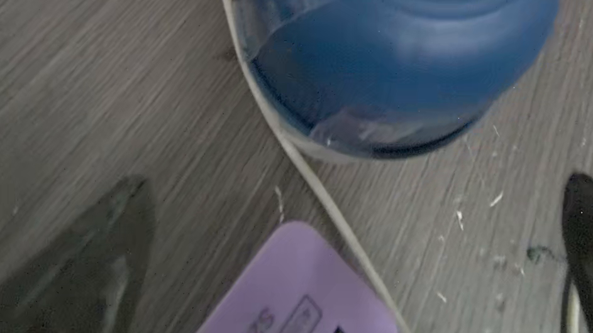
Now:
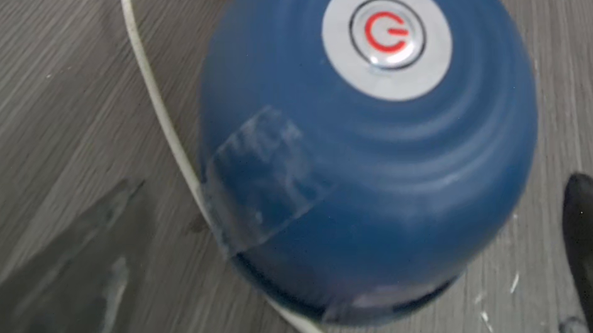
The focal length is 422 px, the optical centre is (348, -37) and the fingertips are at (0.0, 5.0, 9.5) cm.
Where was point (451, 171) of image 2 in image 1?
[453, 18]
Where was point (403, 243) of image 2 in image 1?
[393, 66]
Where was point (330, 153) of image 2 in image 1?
out of view
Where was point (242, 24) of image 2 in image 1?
out of view
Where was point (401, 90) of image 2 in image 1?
out of view
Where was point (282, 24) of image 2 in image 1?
out of view
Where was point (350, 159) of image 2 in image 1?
out of view
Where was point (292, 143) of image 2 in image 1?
out of view
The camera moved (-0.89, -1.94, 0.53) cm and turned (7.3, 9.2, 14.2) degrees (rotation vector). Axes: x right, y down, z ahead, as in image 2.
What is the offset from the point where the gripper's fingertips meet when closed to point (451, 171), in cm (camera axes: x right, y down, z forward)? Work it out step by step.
In image 1: (453, 18)
Lens distortion: small, but non-square pixels can throw off triangulation
Depth: about 8.1 cm
Right of the camera: about 2.0 cm
Down from the camera: about 3.8 cm
Offset = (right, down, depth) - fingertips = (2.0, 3.8, 8.1) - (0.0, 5.0, 9.5) = (2.0, -1.2, -1.4) cm
Would the fingertips close on that exact spot? maybe
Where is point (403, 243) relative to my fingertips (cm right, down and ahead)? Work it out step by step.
In image 1: (393, 66)
Lens distortion: small, but non-square pixels can throw off triangulation
Depth: about 7.8 cm
Right of the camera: about 1.0 cm
Down from the camera: about 4.9 cm
Offset = (right, down, depth) - fingertips = (1.0, 4.9, 7.8) - (0.0, 5.0, 9.5) = (1.0, -0.1, -1.7) cm
Would the fingertips close on that exact spot? yes
